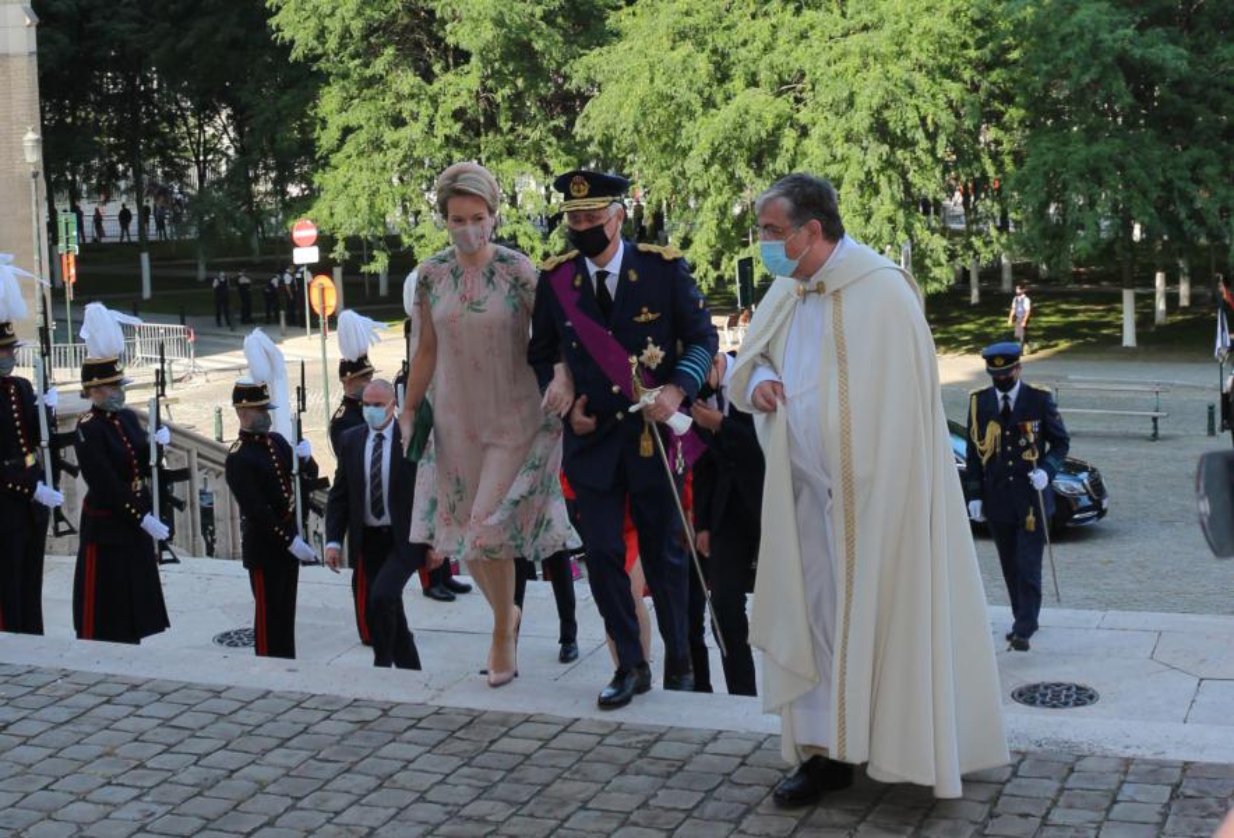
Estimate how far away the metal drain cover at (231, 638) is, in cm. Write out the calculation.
Edges: (212, 639), (254, 637)
Actual span ≈ 24.4 cm
Span in the image = √((254 − 212)² + (639 − 637)²) = 42 px
Focal length ≈ 1900 px
Depth = focal length × actual span / span in the image = 1900 × 24.4 / 42 = 1103.8 cm
